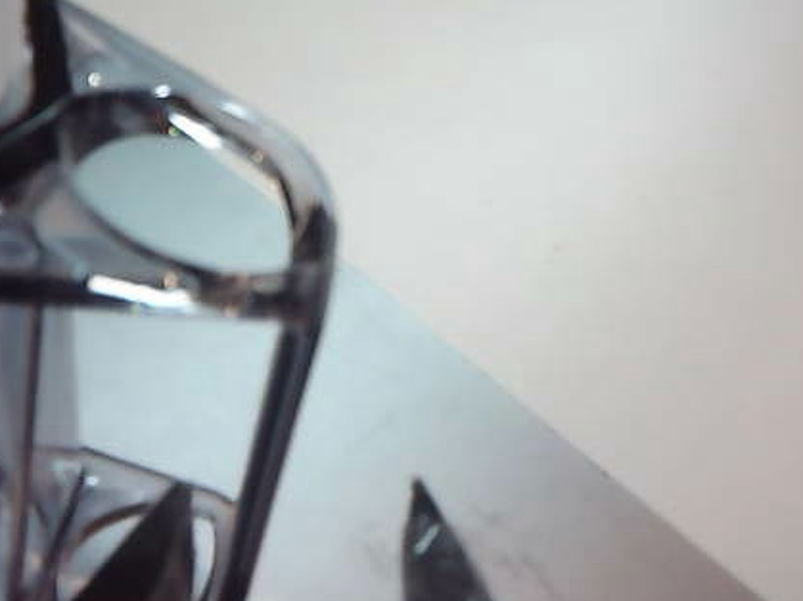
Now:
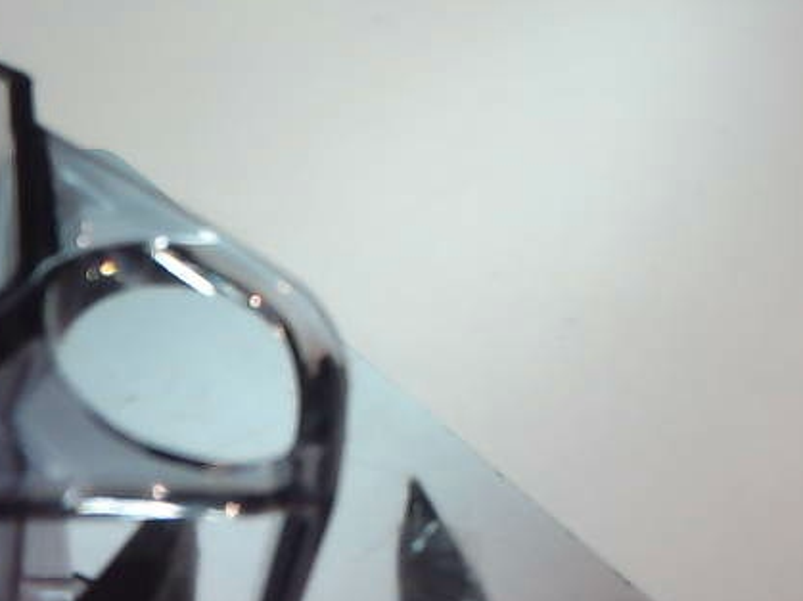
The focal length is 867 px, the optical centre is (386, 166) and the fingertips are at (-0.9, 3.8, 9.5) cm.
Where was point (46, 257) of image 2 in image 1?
[60, 95]
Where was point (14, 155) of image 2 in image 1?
[26, 14]
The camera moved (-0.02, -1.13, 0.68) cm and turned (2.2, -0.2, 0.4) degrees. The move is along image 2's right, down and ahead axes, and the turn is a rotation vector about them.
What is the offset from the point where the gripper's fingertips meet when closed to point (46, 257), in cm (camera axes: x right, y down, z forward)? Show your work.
Match in image 1: (60, 95)
Lens distortion: small
Without the rotation = (60, 95) rotated by (-2.2, 0.2, -0.4) degrees = (64, 131)
Shift in y = 131 - 257 = -126 px
Pixels from centre = 131 - 166 = -35 px
Depth = (focal length · move down - pixels from centre · move ahead) / shift = (867 · (-1.13) - (-35) · 0.68) / (-126) = (-979.71 - (-23.8)) / (-126) = -955.91 / (-126) = 7.6 cm
Right of the camera = (x - centre x) · depth / focal length = (46 - 386) · 7.6 / 867 = -3.0 cm
Down from the camera = (y - centre y) · depth / focal length = (257 - 166) · 7.6 / 867 = 0.8 cm
Offset = (right, down, depth) - fingertips = (-3.0, 0.8, 7.6) - (-0.9, 3.8, 9.5) = (-2.1, -3.0, -1.9) cm
Between the fingers? no
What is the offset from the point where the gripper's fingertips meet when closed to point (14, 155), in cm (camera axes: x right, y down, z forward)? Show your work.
Match in image 1: (26, 14)
Lens distortion: small
Without the rotation = (26, 14) rotated by (-2.2, 0.2, -0.4) degrees = (31, 51)
Shift in y = 51 - 155 = -104 px
Pixels from centre = 51 - 166 = -115 px
Depth = (focal length · move down - pixels from centre · move ahead) / shift = (867 · (-1.13) - (-115) · 0.68) / (-104) = (-979.71 - (-78.2)) / (-104) = -901.51 / (-104) = 8.7 cm
Right of the camera = (x - centre x) · depth / focal length = (14 - 386) · 8.7 / 867 = -3.7 cm
Down from the camera = (y - centre y) · depth / focal length = (155 - 166) · 8.7 / 867 = -0.1 cm
Offset = (right, down, depth) - fingertips = (-3.7, -0.1, 8.7) - (-0.9, 3.8, 9.5) = (-2.8, -3.9, -0.8) cm
Between the fingers? no
